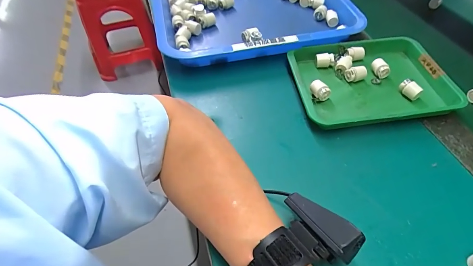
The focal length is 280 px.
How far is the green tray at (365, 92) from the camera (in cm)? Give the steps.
Edge pixels: (302, 104), (457, 85)
True size ≈ 22.6 cm
Size in the image = √((457 - 302)² + (104 - 85)²) = 156 px
Distance from the camera = focal length · true size / size in the image = 280 · 22.6 / 156 = 40.6 cm
